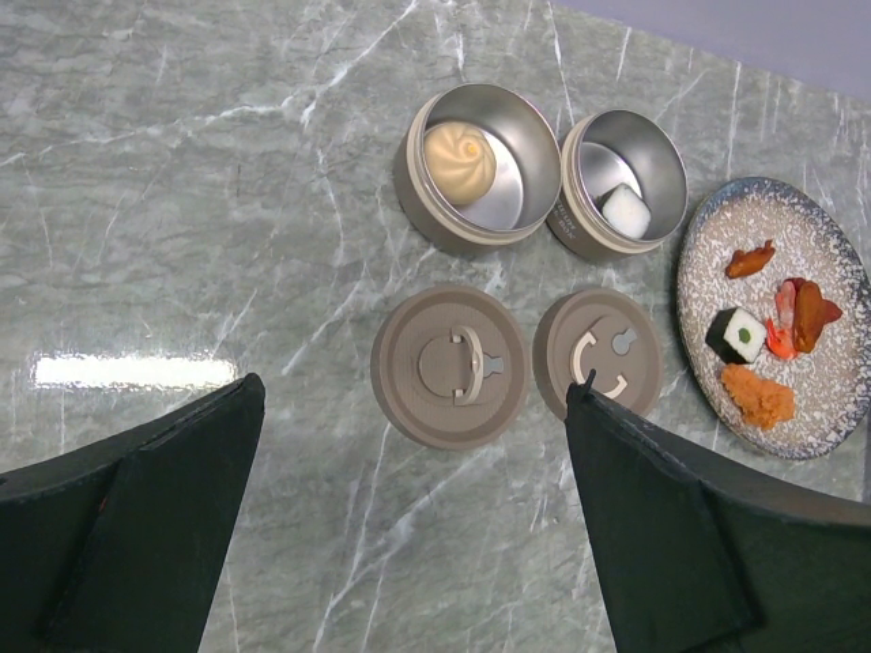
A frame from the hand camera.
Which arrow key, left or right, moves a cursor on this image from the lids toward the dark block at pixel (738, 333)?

Right

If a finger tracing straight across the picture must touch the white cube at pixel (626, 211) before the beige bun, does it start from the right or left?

Right

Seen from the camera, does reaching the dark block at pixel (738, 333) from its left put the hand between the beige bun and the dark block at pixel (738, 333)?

Yes

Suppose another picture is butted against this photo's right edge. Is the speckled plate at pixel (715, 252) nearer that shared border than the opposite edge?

Yes

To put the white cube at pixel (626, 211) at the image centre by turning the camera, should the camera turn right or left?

Right

